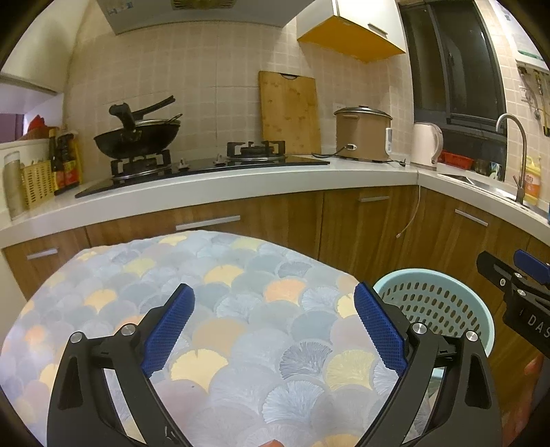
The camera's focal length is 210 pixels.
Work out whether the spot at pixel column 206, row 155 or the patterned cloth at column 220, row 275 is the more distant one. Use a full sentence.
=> Given the spot at pixel column 206, row 155 and the patterned cloth at column 220, row 275, the farther one from the lens is the spot at pixel column 206, row 155.
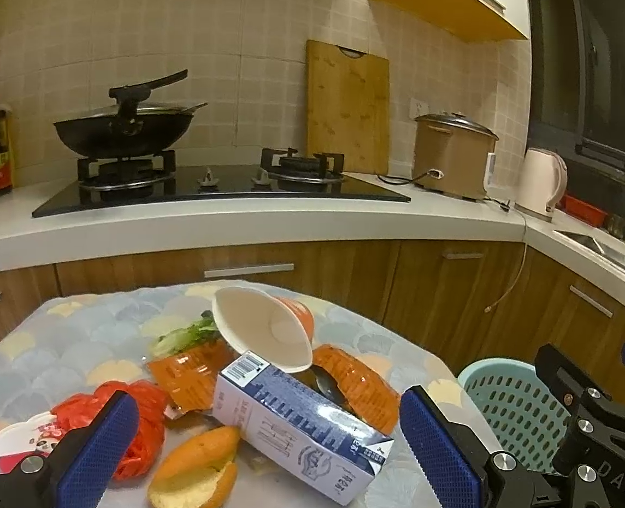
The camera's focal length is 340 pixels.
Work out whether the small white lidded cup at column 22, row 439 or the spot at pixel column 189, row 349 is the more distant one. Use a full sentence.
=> Given the small white lidded cup at column 22, row 439 and the spot at pixel column 189, row 349, the farther one from the lens is the spot at pixel column 189, row 349.
